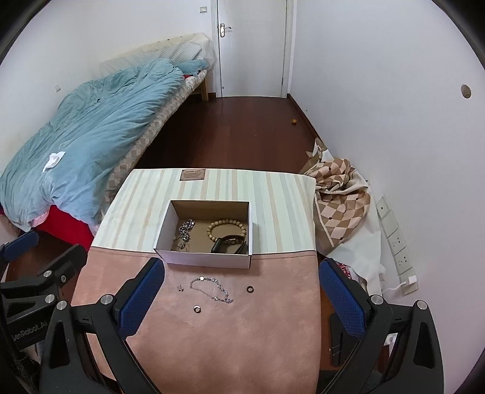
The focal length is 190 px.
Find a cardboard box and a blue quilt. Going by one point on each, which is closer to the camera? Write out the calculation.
Cardboard box: pixel (204, 212), depth ≈ 41.7 cm
Blue quilt: pixel (98, 121), depth ≈ 61.6 cm
Compare the depths: 41.7 < 61.6
Closer: cardboard box
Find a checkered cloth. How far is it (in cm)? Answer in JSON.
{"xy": [342, 197], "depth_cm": 77.5}
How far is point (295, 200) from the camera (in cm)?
47.8
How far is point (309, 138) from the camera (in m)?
1.52
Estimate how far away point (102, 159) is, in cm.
47.5
